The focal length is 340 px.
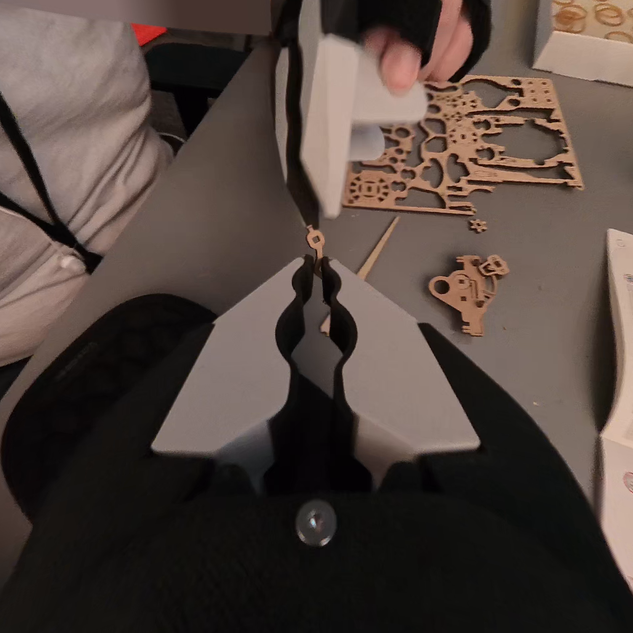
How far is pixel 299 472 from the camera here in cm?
17.2

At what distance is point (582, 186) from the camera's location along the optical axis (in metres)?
0.246

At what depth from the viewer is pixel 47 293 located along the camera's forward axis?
279 millimetres

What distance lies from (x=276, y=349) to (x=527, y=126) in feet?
1.063

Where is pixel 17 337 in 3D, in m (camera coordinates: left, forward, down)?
(0.252, 0.293, 0.015)

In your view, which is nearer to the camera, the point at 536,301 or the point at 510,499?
the point at 510,499

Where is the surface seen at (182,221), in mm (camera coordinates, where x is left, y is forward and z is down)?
(99, 247, -72)

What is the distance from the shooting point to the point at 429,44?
0.132 meters

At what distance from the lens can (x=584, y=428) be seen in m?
0.196

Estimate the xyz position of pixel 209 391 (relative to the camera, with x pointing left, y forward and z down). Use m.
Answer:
(0.024, 0.078, 0.016)

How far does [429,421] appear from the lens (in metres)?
0.071

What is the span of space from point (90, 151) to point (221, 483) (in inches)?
11.40

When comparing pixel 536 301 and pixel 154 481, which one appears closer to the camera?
pixel 154 481

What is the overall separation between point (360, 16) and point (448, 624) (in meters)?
0.184

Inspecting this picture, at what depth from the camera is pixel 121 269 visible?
233mm

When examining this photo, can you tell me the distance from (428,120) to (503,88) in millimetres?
86

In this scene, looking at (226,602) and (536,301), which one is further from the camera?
(536,301)

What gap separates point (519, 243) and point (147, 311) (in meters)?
0.254

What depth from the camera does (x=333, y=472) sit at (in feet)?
0.568

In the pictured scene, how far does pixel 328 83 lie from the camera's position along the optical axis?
0.392 feet

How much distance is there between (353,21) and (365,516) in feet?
0.502
